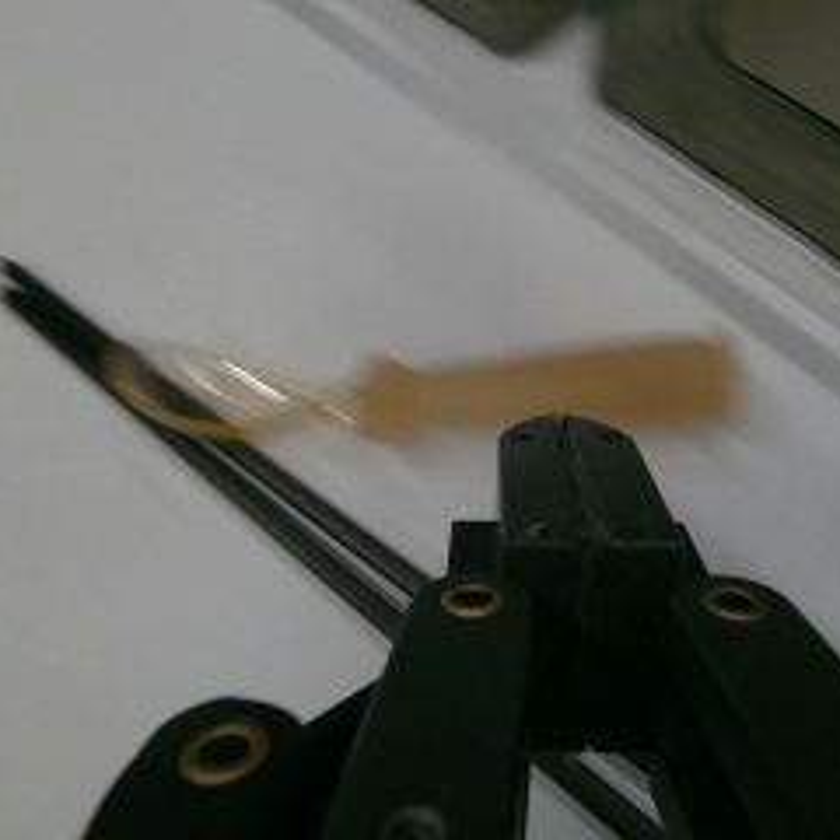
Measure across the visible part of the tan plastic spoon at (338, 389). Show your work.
True span ≈ 13.6 cm
Opposite edges: (117, 392), (729, 385)
Apparent span = √((729 - 117)² + (392 - 385)²) = 612 px
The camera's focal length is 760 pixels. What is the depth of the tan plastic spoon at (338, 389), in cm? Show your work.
Depth = focal length · true span / apparent span = 760 · 13.6 / 612 = 16.9 cm
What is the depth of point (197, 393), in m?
0.171
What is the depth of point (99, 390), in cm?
17.2
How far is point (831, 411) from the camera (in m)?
0.167
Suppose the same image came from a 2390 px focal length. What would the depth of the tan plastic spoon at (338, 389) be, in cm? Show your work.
Depth = focal length · true span / apparent span = 2390 · 13.6 / 612 = 53.1 cm
